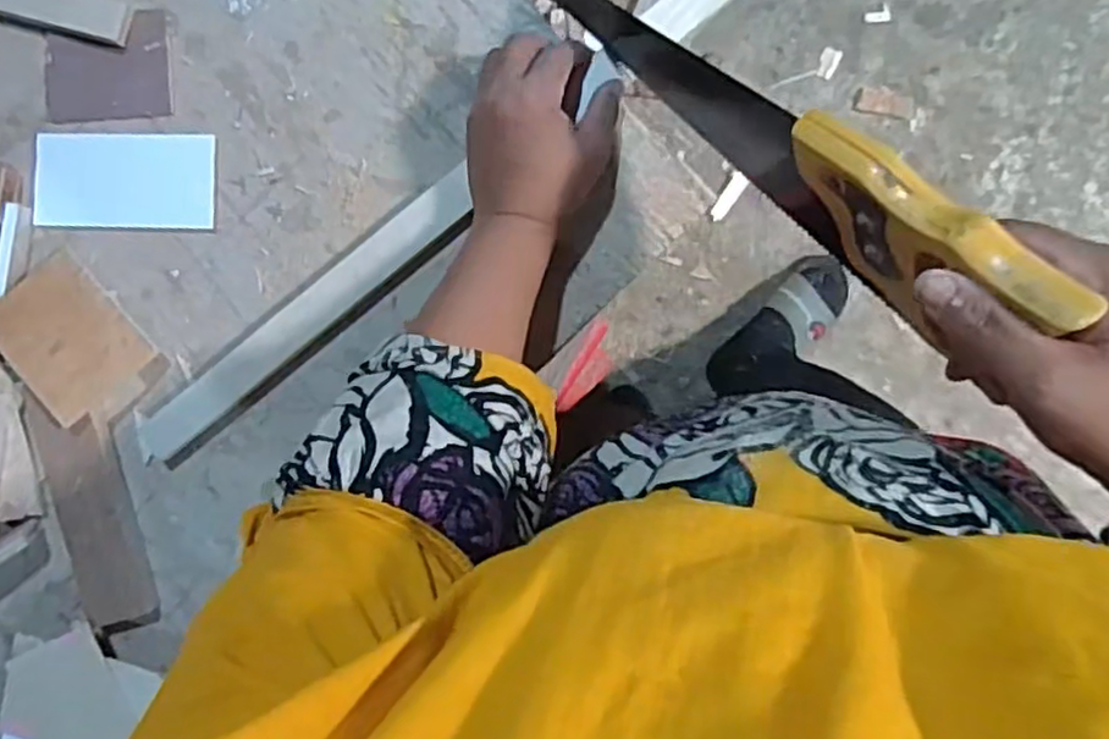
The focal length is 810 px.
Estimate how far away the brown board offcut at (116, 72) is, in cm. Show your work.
Edge pixels: (44, 68), (170, 69)
Real size ≈ 8.8 cm
Size in the image = √((170 - 44)² + (69 - 68)²) = 126 px
Distance = focal length · real size / size in the image = 810 · 8.8 / 126 = 56.6 cm
